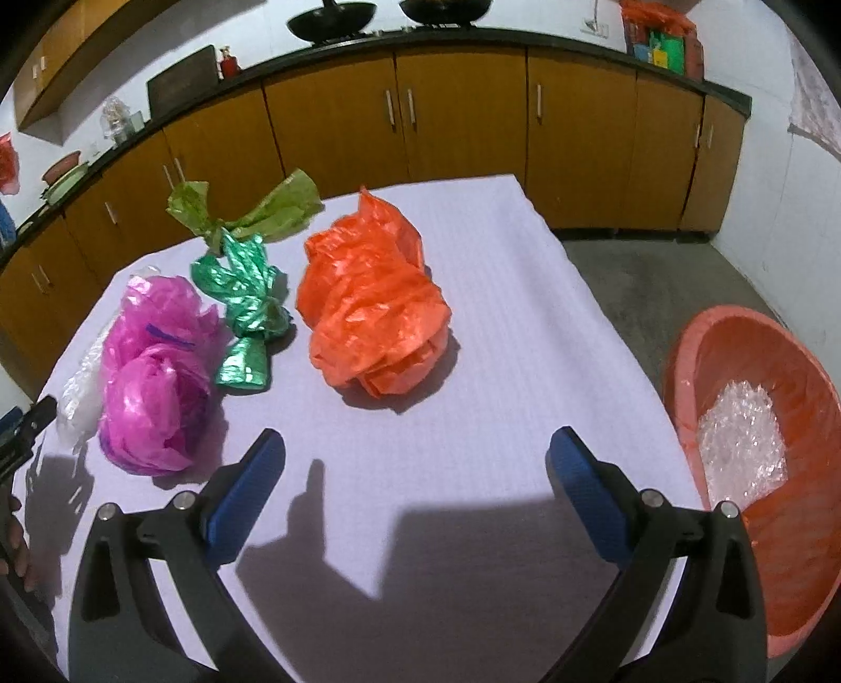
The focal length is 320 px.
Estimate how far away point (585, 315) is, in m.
0.156
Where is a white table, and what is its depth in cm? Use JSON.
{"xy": [505, 336], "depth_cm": 16.9}
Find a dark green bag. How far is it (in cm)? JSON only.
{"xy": [245, 310], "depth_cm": 16.3}
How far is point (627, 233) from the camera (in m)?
1.131
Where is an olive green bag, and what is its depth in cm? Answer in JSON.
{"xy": [278, 214], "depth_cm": 27.5}
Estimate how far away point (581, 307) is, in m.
0.161
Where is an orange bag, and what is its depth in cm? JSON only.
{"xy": [373, 310], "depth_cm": 12.1}
